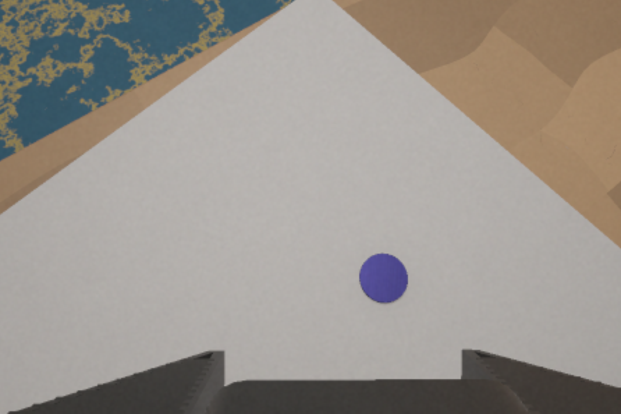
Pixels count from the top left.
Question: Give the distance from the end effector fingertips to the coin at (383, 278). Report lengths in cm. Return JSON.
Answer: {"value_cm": 11.7}

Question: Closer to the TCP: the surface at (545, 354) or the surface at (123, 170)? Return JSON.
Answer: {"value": "surface at (545, 354)"}

